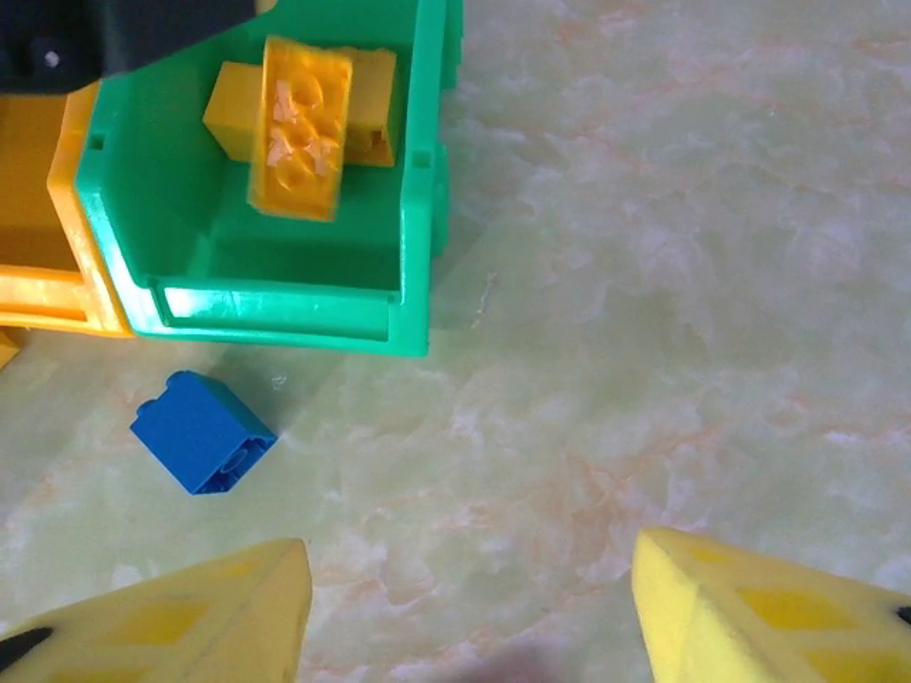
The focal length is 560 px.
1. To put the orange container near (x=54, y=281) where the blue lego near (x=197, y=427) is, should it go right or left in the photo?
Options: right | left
right
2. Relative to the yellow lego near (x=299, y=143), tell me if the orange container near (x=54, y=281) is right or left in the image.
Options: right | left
left
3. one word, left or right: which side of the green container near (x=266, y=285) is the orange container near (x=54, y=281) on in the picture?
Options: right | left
left
